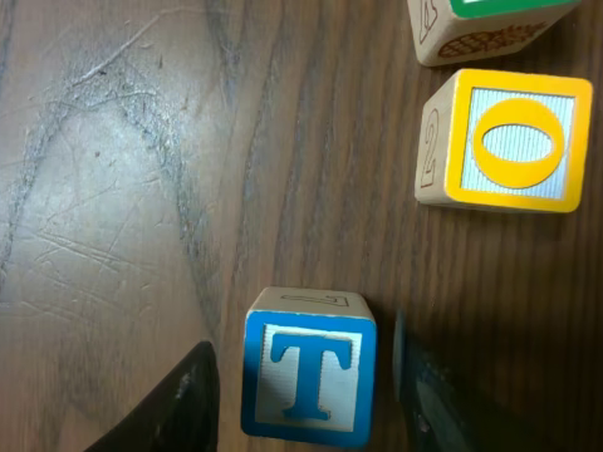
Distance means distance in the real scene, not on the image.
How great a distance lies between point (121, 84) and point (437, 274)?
0.111 metres

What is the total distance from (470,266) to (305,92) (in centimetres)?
7.1

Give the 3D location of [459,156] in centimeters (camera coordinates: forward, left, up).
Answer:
(9.0, -3.5, 1.5)

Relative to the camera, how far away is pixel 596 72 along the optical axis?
0.382 ft

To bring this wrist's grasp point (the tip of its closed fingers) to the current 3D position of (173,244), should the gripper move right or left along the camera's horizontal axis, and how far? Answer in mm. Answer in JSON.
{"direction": "left", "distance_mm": 37}

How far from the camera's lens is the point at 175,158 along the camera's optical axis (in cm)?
12.3

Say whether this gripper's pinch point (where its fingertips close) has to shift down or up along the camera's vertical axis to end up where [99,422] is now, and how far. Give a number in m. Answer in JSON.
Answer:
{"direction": "down", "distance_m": 0.027}

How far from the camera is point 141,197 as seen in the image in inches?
4.88

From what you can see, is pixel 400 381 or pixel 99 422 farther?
pixel 99 422

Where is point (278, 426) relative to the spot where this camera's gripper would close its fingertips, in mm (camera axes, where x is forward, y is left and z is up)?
(-8, 4, -8)

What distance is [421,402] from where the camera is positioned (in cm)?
7.5

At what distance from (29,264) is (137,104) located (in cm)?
6.1

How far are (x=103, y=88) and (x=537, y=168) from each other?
0.398ft

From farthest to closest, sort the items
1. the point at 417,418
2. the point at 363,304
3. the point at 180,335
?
the point at 180,335
the point at 363,304
the point at 417,418

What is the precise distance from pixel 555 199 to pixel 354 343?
2.15 inches

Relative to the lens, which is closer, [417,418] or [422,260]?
[417,418]

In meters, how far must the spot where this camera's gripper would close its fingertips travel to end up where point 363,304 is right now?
0.024

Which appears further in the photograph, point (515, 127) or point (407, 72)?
point (407, 72)

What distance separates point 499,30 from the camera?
0.098 m

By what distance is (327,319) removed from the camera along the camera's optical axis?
0.087m

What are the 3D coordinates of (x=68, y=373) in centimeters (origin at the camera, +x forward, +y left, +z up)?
(12.6, 7.3, -4.6)

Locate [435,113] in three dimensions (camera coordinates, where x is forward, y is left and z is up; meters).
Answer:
(0.104, -0.034, 0.029)

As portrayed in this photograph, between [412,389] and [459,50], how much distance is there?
0.086 metres

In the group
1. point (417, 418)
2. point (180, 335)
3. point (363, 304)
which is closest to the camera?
point (417, 418)

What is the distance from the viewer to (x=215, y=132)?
12.2 centimetres

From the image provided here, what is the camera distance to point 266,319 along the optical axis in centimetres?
8.8

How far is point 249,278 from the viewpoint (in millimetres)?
123
